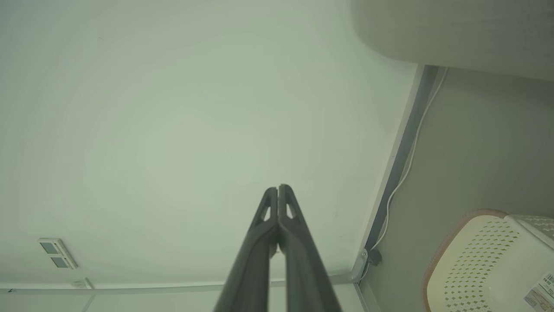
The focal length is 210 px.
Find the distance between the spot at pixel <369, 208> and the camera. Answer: 86.6 cm
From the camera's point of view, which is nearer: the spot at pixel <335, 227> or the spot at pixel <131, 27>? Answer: The spot at pixel <131, 27>
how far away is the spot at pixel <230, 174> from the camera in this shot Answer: 73.7 cm
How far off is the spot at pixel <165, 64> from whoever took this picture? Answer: 56.9 cm
